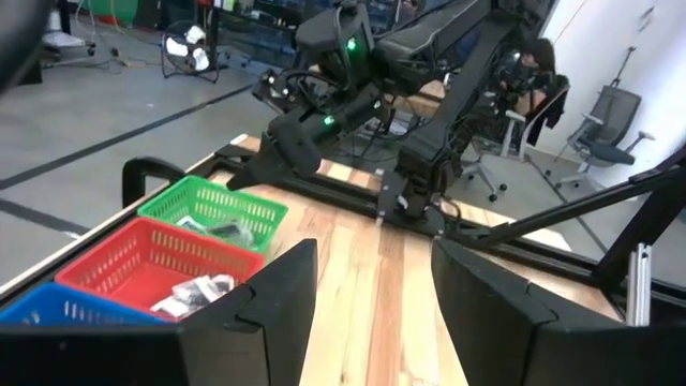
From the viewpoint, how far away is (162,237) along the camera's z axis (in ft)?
1.301

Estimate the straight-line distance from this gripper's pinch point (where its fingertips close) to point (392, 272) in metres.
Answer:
0.418

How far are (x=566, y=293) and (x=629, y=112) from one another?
3.801 m

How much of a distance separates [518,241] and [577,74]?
3823 millimetres

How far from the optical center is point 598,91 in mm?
3527

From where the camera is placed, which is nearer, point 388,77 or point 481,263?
point 481,263

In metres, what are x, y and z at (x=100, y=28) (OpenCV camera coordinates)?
(-3.099, -2.124, 4.344)

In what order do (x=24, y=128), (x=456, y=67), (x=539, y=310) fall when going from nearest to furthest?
(x=539, y=310) < (x=456, y=67) < (x=24, y=128)

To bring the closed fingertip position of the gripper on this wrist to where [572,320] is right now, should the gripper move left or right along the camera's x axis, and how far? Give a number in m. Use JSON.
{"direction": "right", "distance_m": 0.029}

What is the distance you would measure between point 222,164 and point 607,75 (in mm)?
4195

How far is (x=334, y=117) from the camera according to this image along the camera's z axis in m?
0.394

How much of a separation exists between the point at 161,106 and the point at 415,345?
10.850 feet

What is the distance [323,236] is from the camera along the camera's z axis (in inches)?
21.55

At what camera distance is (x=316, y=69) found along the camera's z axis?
1.217 ft

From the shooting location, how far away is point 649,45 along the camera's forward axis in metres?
3.302

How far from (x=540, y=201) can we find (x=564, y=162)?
3.309ft

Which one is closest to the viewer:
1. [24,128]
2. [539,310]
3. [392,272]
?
[539,310]

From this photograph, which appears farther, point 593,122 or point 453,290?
point 593,122

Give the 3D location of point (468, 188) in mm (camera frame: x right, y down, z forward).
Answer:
(1063, -70, 2978)

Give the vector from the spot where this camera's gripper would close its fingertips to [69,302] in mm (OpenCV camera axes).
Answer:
(-246, 72, 184)

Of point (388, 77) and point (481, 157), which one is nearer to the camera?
point (388, 77)

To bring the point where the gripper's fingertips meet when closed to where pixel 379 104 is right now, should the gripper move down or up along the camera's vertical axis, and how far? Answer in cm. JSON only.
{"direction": "up", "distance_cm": 13.0}

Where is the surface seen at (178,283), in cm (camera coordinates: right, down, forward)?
(-19.0, 9.9, 39.3)

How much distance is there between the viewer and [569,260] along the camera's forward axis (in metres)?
0.640

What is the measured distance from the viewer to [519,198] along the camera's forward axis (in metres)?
3.034

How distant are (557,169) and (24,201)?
170.61 inches

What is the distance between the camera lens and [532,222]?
0.584 meters
